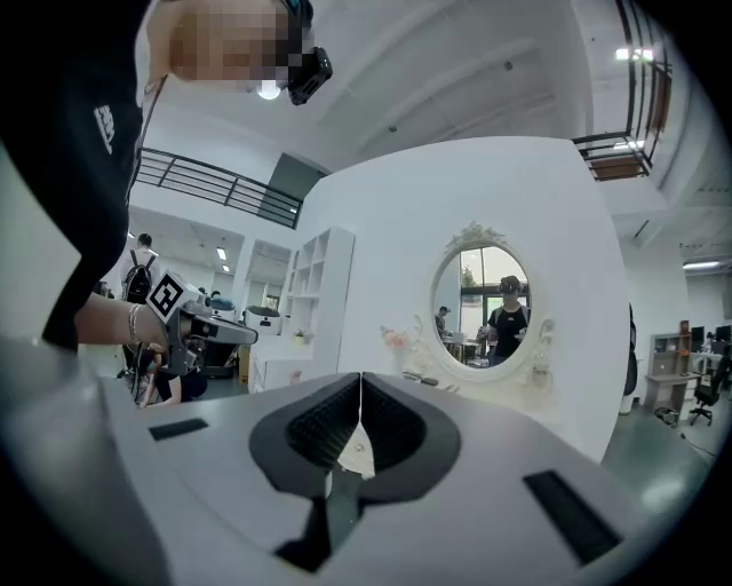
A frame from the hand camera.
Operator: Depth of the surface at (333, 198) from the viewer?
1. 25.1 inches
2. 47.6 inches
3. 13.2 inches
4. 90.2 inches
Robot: 4.
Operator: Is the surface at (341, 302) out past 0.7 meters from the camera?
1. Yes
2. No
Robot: 1.
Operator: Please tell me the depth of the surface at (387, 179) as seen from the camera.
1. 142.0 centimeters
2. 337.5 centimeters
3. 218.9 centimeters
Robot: 1.
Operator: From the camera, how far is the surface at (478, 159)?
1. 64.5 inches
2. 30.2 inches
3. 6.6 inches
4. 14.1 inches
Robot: 2.
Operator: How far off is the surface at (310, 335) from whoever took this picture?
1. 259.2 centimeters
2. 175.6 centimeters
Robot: 2.
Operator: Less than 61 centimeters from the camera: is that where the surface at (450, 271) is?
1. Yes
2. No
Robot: 2.
